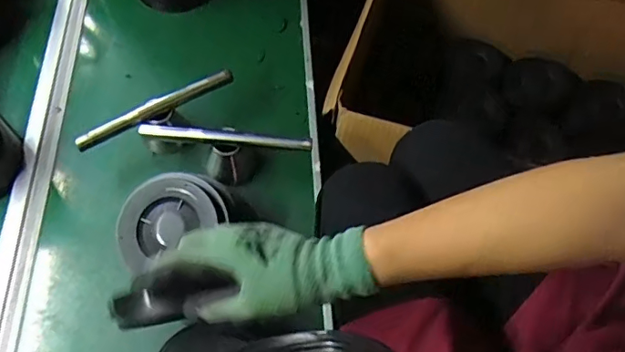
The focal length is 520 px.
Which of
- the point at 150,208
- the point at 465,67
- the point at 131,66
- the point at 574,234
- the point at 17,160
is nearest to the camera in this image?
the point at 574,234

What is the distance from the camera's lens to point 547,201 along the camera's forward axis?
13.73 inches

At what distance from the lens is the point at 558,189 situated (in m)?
0.349

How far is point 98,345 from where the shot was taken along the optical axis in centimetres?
54.7

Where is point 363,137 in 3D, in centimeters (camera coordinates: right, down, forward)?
(7.0, -5.3, 70.8)

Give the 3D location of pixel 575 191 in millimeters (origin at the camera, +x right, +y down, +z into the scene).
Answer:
(174, 10, 343)

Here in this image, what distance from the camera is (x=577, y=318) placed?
20.35 inches

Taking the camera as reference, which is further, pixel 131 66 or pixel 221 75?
pixel 131 66

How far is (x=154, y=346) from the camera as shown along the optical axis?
544mm

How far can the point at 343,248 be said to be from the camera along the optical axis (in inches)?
15.58

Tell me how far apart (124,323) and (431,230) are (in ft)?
0.921

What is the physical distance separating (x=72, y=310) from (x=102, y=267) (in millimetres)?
54

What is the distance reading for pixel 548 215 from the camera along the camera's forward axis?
0.349m

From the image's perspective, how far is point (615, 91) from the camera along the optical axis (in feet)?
3.165

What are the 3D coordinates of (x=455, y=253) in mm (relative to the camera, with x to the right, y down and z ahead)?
(102, 55, 373)

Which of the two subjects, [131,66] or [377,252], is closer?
[377,252]

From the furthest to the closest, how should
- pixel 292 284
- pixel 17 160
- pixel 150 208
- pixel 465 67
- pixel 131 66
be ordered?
1. pixel 465 67
2. pixel 131 66
3. pixel 17 160
4. pixel 150 208
5. pixel 292 284

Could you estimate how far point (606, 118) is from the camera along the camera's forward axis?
1.002 m

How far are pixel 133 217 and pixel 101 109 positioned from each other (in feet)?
0.740

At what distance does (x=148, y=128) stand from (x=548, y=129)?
0.795m

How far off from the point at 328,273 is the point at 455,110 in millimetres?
811

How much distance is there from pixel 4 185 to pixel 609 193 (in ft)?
2.076
